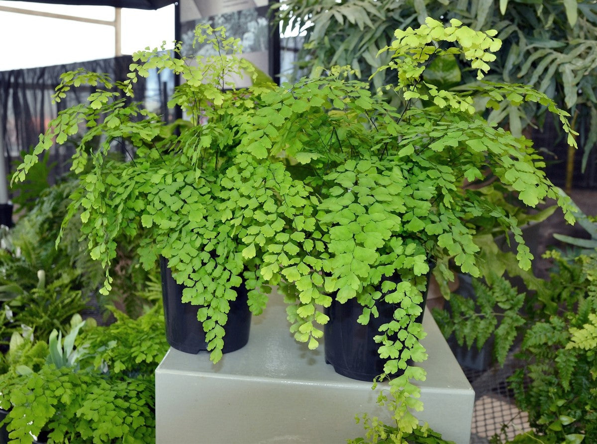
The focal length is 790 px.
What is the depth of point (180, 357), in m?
1.609
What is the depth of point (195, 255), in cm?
143.8
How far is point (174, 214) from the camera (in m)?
1.481
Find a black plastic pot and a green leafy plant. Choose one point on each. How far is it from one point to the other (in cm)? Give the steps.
Black plastic pot: at (358, 337), depth ≈ 148.6 cm
Green leafy plant: at (389, 192), depth ≈ 135.9 cm
Difference in the image plane ≈ 27.2 cm
Depth difference = 148.6 − 135.9 = 12.7 cm
Total distance = √(difference in the image plane² + depth difference²) = √(27.2² + 12.7²) = 30.0 cm
